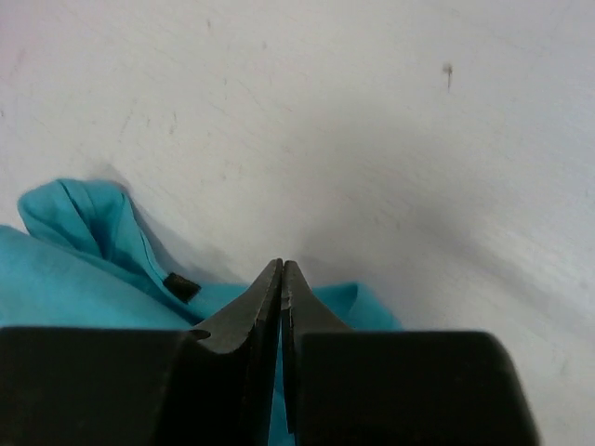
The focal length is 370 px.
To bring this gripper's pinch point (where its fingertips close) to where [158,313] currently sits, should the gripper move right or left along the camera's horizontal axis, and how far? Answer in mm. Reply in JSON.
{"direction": "left", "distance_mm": 57}

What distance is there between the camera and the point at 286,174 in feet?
0.573

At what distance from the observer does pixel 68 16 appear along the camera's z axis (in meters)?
0.226

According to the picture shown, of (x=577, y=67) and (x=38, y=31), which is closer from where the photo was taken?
(x=577, y=67)

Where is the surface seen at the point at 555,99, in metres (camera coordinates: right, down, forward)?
(0.099, -0.049, 0.138)

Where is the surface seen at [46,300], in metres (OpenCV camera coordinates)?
(-0.113, 0.032, 0.161)

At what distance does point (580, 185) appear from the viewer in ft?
0.442

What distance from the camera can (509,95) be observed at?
143mm

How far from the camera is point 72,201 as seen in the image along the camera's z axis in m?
0.193

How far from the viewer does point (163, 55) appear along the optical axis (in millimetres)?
201

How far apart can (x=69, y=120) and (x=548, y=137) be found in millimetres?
257

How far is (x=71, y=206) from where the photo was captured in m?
0.191

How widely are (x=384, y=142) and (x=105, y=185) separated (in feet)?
0.499

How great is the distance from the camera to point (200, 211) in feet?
0.627

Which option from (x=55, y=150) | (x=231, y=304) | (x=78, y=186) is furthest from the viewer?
(x=55, y=150)

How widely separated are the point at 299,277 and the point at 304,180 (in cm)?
6.3

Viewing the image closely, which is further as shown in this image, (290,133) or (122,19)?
(122,19)

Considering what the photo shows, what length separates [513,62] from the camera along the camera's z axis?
143 mm

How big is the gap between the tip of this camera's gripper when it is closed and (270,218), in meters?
0.036

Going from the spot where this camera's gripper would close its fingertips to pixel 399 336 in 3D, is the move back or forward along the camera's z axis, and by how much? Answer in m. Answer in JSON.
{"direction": "back", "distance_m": 0.115}

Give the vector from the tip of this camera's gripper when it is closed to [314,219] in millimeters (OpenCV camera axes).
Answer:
(14, -21, 20)

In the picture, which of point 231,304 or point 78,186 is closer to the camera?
point 231,304

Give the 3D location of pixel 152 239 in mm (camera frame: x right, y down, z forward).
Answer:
(-81, 6, 202)

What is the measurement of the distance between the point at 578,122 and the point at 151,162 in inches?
7.85

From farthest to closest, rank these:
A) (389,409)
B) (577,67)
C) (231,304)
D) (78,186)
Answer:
(78,186) > (577,67) > (231,304) > (389,409)

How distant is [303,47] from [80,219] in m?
0.145

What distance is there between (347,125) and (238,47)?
2.85 inches
